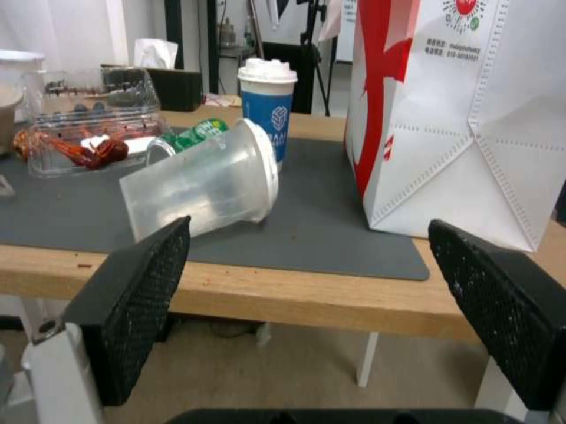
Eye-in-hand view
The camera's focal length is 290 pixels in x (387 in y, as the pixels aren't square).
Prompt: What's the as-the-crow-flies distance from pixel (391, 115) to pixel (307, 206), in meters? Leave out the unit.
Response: 0.137

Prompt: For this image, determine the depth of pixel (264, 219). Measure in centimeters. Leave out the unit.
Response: 35.3

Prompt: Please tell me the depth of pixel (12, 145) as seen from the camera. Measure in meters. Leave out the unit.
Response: 0.456

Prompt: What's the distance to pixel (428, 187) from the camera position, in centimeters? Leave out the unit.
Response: 31.7

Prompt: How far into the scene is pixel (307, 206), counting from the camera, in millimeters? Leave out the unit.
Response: 383

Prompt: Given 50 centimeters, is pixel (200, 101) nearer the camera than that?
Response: no

